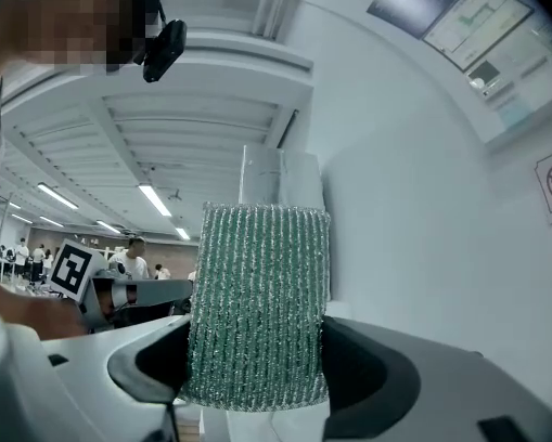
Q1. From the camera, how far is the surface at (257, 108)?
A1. 145.8 cm

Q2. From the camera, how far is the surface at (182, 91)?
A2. 114.5 cm

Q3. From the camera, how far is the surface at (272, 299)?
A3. 9.2 cm

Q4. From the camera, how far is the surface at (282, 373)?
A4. 7.4 cm

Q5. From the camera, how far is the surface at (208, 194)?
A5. 274.9 cm

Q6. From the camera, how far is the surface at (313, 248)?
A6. 11.0 cm

